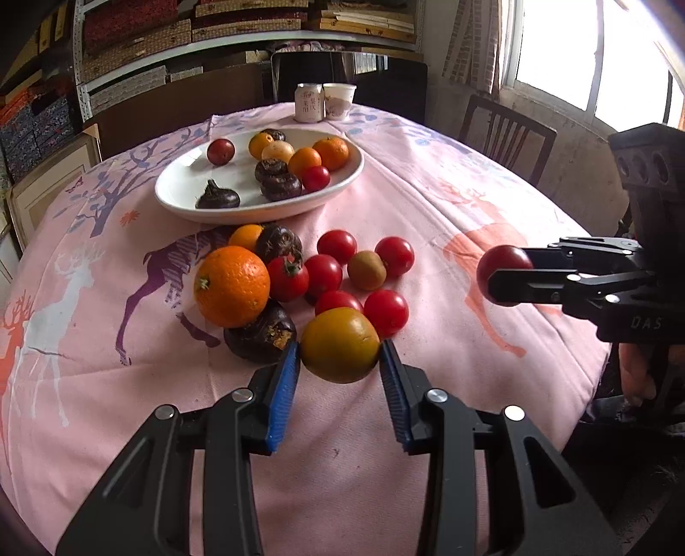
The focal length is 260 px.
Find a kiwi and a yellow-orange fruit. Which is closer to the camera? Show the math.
Kiwi: pixel (366, 270), depth ≈ 18.3 cm
Yellow-orange fruit: pixel (339, 344), depth ≈ 10.8 cm
Compare the depths: 10.8 < 18.3
Closer to the camera: yellow-orange fruit
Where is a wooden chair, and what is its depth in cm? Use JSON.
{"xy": [505, 128], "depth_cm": 68.5}
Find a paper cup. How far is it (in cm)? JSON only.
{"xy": [339, 101], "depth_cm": 47.7}
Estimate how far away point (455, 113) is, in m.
1.27
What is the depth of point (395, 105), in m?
1.27
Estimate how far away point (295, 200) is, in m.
0.21
